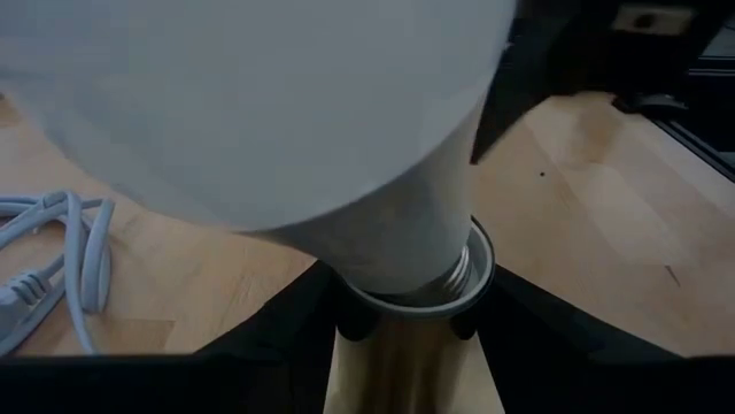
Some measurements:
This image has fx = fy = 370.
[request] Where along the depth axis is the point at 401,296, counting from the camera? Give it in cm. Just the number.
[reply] 8.1
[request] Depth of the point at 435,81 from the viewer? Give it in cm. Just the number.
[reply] 4.5
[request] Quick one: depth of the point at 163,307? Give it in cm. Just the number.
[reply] 16.6
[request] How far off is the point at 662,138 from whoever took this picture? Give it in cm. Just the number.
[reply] 30.4
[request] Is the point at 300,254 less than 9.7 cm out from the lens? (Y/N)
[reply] N
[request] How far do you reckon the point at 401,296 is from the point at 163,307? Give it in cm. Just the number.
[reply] 13.4
